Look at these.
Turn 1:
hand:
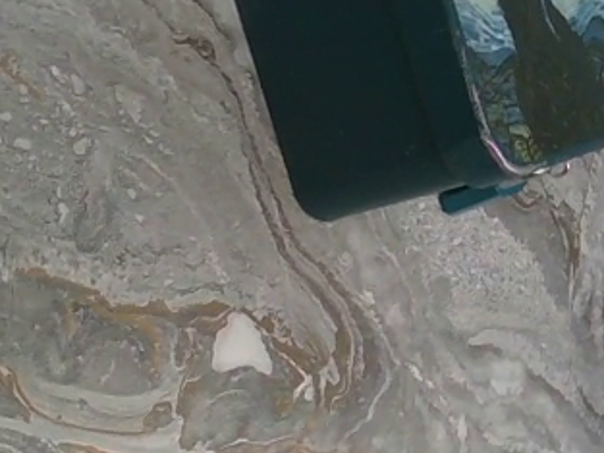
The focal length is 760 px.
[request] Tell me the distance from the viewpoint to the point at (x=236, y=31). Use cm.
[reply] Roughly 24.3 centimetres.
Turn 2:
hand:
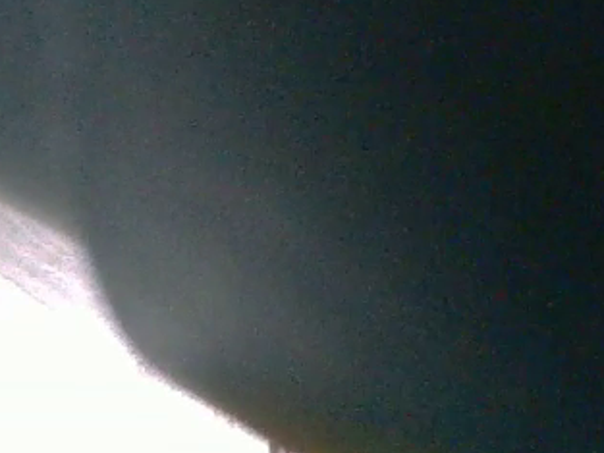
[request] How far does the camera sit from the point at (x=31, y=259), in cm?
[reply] Roughly 10.8 centimetres.
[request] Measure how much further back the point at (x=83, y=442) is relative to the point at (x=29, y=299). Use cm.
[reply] Roughly 3.2 centimetres.
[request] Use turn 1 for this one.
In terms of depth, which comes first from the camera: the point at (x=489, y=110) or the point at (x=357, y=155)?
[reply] The point at (x=489, y=110).
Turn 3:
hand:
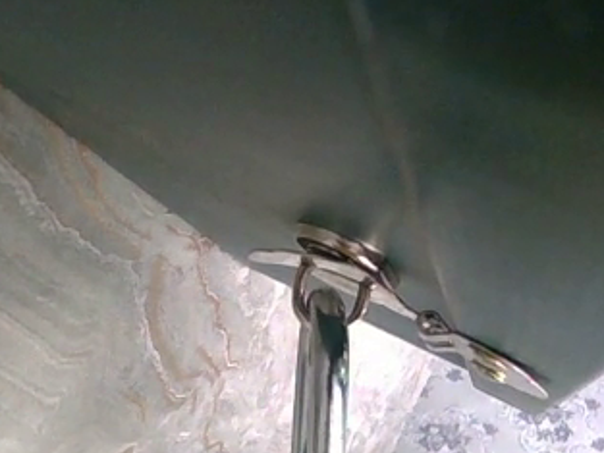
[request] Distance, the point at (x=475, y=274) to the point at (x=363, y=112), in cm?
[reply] Roughly 2.9 centimetres.
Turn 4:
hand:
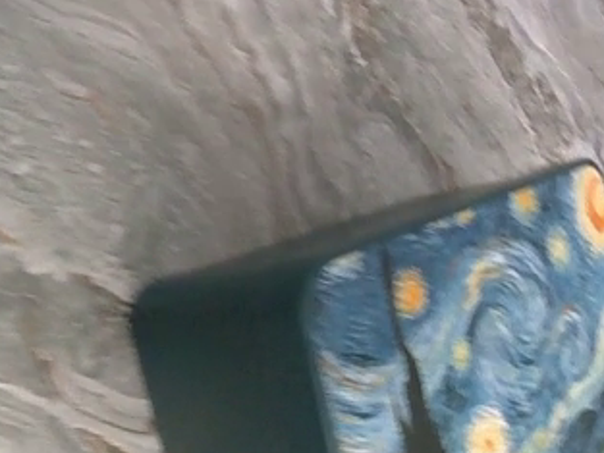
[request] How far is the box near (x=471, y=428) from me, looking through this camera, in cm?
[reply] Roughly 20.9 centimetres.
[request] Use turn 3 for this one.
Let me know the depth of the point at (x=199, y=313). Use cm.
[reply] Roughly 16.9 centimetres.
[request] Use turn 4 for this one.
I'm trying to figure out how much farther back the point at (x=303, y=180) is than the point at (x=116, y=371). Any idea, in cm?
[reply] Roughly 6.6 centimetres.
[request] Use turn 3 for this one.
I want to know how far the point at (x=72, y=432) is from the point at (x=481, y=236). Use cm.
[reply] Roughly 9.8 centimetres.
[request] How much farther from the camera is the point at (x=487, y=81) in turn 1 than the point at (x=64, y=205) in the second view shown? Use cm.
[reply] 8.5 centimetres.
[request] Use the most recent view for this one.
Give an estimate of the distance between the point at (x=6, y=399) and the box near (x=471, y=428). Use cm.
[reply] Roughly 12.6 centimetres.
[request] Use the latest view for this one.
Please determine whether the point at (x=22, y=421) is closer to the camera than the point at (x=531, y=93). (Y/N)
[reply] Y.
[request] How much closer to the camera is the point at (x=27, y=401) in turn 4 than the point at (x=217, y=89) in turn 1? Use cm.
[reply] 3.6 centimetres.
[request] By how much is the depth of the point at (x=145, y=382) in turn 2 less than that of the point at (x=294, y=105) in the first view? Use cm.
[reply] 8.0 centimetres.
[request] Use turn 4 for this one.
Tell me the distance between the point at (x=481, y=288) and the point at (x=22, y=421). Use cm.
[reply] Roughly 13.3 centimetres.
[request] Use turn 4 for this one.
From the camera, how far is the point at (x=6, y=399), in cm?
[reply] Roughly 19.2 centimetres.
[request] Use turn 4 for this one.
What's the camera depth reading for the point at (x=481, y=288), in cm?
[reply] Roughly 22.0 centimetres.
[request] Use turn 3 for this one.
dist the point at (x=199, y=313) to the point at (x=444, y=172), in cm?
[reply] Roughly 11.4 centimetres.
